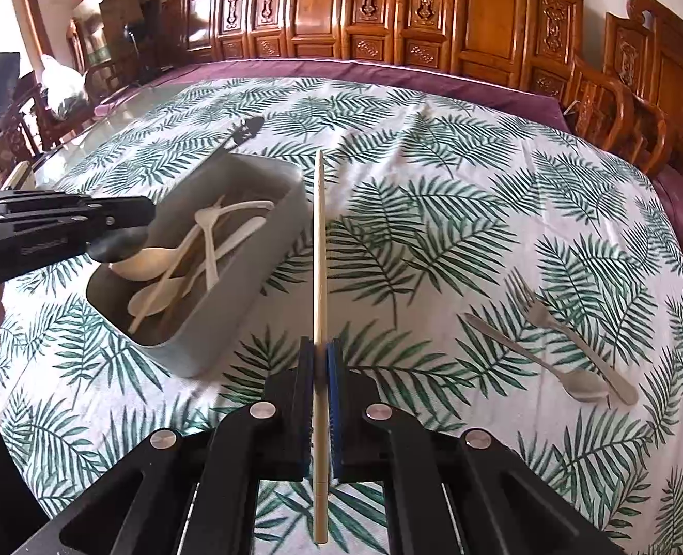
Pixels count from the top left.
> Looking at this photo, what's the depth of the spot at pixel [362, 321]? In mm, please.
241
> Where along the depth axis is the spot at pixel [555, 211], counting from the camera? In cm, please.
31.3
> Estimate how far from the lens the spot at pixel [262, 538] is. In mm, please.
144
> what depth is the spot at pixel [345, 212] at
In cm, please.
31.3
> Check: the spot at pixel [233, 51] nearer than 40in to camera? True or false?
false
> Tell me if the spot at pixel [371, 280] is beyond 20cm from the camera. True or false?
true
